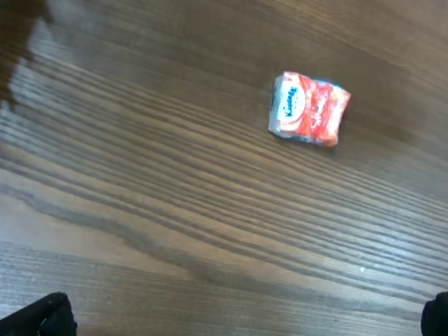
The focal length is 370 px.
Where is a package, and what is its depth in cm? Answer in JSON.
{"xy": [311, 101], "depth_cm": 33.5}
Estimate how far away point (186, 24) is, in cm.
33.1
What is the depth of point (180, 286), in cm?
32.8
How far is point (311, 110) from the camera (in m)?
0.335
